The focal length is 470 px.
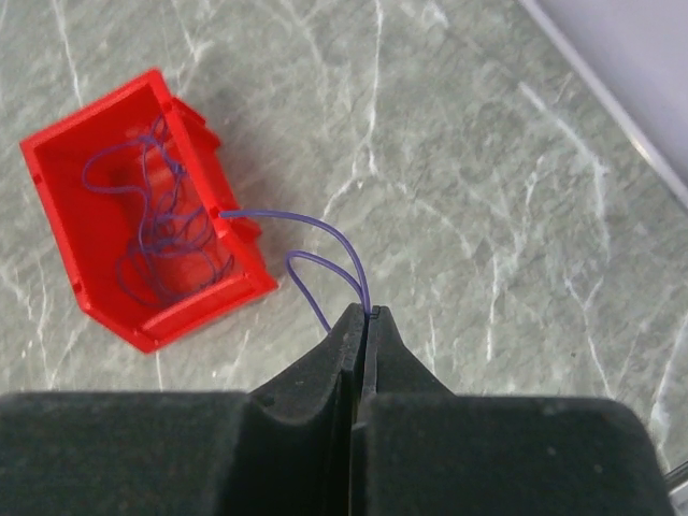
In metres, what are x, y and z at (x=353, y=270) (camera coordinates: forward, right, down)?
(0.386, 0.008, 0.010)

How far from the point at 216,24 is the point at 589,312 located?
410 millimetres

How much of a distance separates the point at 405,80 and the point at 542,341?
243 mm

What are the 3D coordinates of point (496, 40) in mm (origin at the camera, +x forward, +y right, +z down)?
(383, 129, -185)

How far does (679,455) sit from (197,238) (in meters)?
0.416

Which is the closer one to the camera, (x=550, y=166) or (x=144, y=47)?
(x=550, y=166)

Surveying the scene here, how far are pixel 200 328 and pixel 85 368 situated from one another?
11.0 cm

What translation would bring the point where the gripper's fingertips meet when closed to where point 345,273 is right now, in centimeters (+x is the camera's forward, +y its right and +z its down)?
(23.4, -0.6, -0.5)

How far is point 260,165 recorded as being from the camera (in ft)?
1.352

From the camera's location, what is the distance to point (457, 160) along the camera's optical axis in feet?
1.241

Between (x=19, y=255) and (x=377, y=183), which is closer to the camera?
(x=377, y=183)

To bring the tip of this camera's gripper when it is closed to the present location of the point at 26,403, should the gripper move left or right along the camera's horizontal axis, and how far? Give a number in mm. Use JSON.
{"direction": "left", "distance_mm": 30}

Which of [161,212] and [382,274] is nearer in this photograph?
[382,274]

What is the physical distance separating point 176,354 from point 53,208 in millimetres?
146

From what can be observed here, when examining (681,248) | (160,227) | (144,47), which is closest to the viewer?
(681,248)

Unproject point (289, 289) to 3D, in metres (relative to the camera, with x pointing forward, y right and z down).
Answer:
(0.394, -0.044, 0.026)

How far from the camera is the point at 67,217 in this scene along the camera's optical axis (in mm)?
359

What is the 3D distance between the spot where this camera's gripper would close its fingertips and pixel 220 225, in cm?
20.3

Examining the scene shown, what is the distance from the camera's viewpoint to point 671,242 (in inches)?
13.31

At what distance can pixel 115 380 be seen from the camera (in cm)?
41.7

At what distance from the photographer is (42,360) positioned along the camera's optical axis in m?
0.433

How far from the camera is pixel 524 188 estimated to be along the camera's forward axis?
36.5 cm

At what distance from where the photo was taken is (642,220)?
344mm

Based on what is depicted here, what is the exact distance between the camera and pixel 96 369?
0.421 metres

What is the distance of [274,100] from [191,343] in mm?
222

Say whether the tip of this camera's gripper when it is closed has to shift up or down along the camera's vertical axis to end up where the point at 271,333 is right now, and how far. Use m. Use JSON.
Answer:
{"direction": "down", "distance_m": 0.045}

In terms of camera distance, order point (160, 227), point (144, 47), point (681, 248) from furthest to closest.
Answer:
1. point (144, 47)
2. point (160, 227)
3. point (681, 248)
